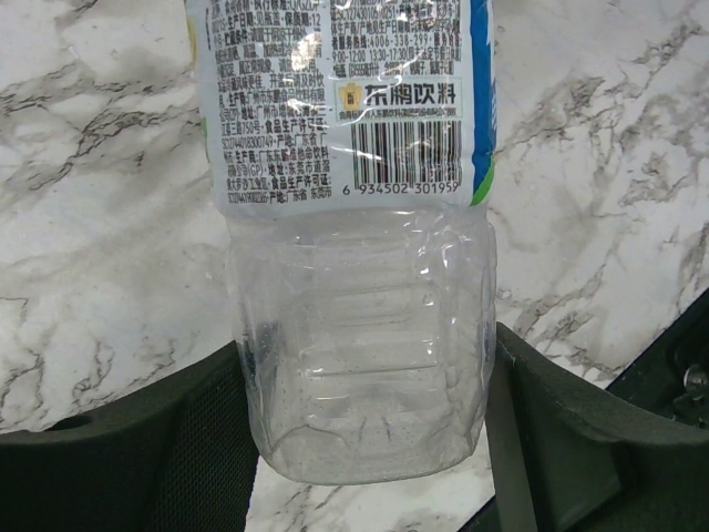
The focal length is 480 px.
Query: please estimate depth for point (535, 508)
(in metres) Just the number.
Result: 0.087
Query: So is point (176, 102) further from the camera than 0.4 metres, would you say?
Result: no
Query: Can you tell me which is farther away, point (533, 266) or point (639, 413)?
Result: point (533, 266)
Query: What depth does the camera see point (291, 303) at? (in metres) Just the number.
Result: 0.108
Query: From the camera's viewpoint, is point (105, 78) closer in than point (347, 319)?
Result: no
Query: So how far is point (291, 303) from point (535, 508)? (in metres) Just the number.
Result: 0.064
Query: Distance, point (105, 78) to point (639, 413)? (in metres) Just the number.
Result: 0.270
